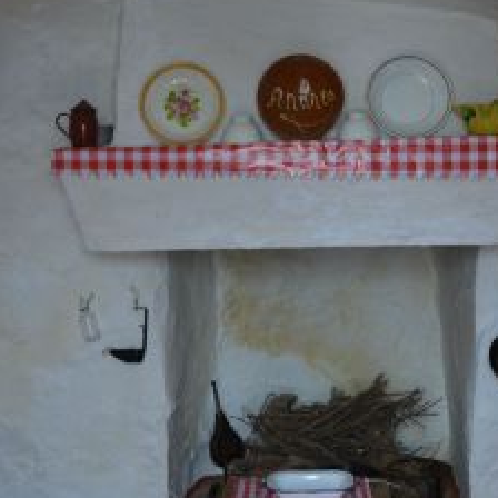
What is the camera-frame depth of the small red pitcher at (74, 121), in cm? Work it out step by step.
Edges: (82, 99), (82, 147)
Physical size across the line of sight ≈ 19.5 cm
Apparent size = 147 − 99 = 48 px
Focal length ≈ 810 px
Depth = focal length × physical size ÷ apparent size = 810 × 19.5 ÷ 48 = 329.1 cm
